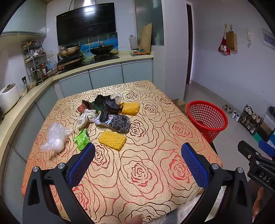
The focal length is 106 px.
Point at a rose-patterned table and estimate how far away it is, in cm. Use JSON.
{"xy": [137, 172], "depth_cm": 22.5}
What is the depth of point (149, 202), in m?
0.162
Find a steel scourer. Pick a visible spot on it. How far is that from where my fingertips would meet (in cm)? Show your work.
Where the fingertips would meet: pixel (137, 142), depth ≈ 13.1 cm
Steel scourer: pixel (119, 124), depth ≈ 31.9 cm
Forward = object depth − fingertip depth = 31.9 − 13.1 = 18.8 cm
Right of the fingertips ≈ -5.3 cm
Down from the fingertips ≈ -0.6 cm
Distance = √(forward² + right² + down²) = √(18.8² + (-5.3)² + (-0.6)²) = 19.5 cm
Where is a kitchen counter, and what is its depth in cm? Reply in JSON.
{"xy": [102, 63], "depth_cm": 98.1}
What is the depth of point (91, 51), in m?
1.038
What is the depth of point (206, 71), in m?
1.780
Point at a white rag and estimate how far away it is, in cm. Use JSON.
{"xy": [86, 118], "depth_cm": 34.7}
